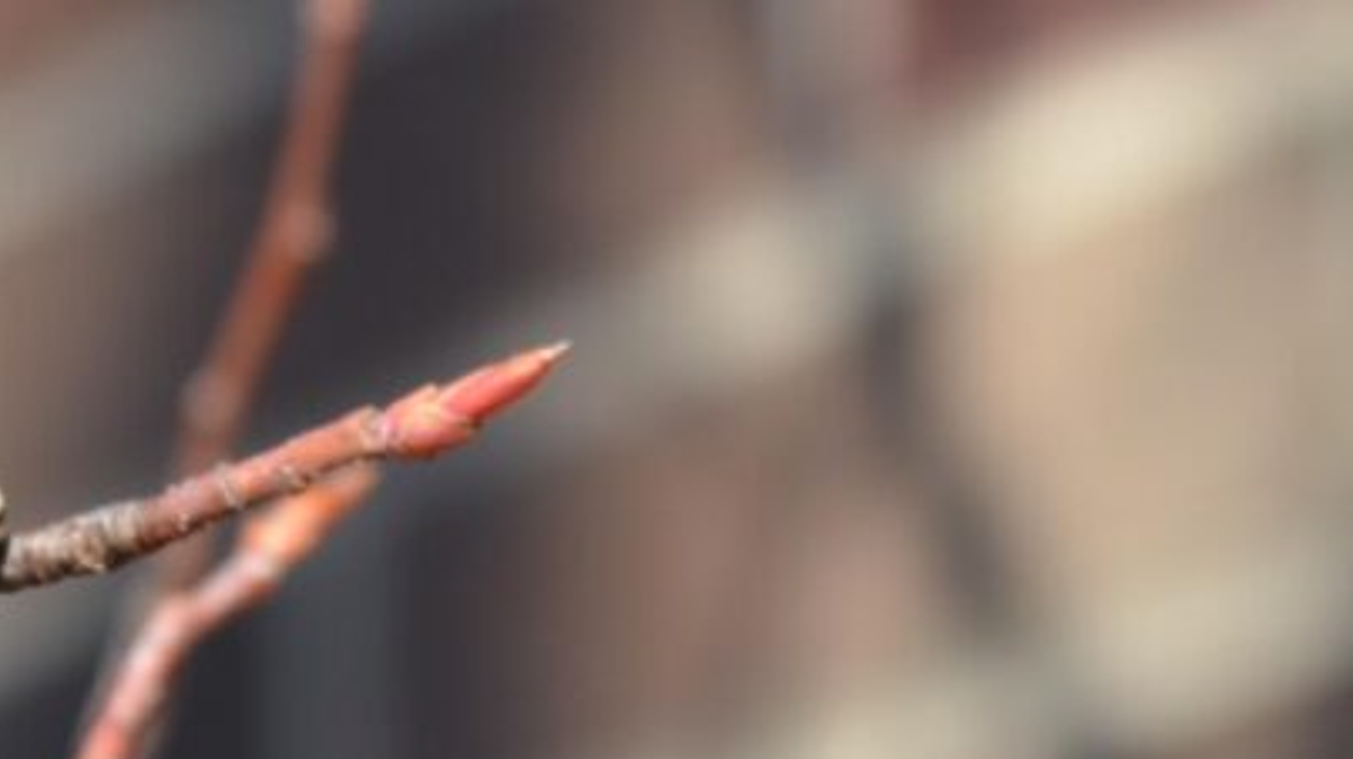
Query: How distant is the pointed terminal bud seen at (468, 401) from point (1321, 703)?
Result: Approximately 32.5 cm.
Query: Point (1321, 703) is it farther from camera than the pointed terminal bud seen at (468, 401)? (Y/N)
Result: Y
